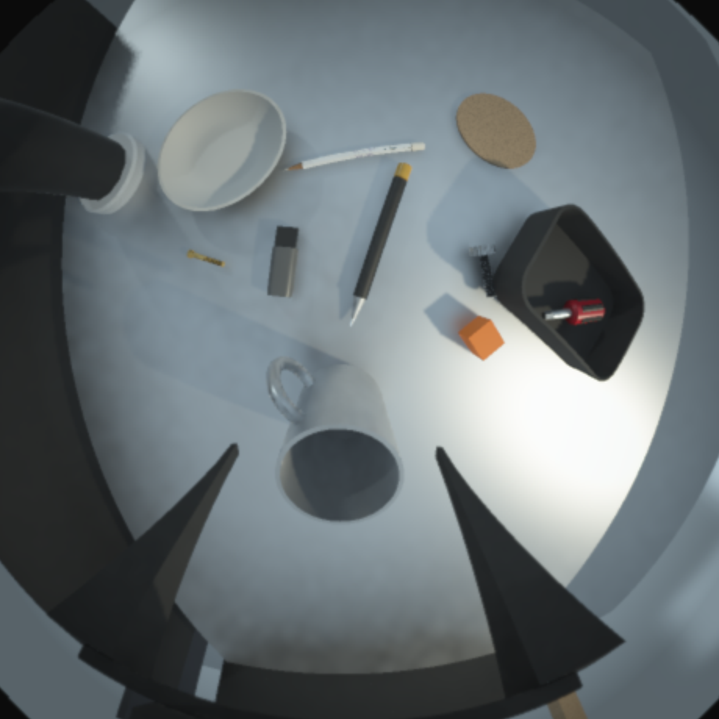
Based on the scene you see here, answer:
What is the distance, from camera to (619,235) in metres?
0.242

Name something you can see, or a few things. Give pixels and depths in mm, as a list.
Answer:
- pencil [357,155]: 215 mm
- mug [335,458]: 252 mm
- marker [380,238]: 230 mm
- plug [283,263]: 229 mm
- bowl [221,149]: 206 mm
- bolt [485,266]: 236 mm

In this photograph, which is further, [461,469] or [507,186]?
[461,469]

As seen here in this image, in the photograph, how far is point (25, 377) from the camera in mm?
247

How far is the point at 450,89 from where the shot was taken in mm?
200

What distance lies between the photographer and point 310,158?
219 mm

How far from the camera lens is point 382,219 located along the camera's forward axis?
226mm

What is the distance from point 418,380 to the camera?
0.277 meters

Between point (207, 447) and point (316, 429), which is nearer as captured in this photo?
point (316, 429)

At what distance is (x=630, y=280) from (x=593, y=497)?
0.355m

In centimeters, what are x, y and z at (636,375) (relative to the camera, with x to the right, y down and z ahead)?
(38.8, 1.8, 29.3)

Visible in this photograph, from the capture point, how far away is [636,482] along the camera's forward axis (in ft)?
4.520

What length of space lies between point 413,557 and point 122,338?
453 mm

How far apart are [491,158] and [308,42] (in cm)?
22.1

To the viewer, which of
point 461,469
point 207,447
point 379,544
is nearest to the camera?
point 207,447

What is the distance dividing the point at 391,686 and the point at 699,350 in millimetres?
2611

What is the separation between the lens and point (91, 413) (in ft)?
0.888

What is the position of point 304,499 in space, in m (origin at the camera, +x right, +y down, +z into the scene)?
(-0.038, 0.095, 0.186)
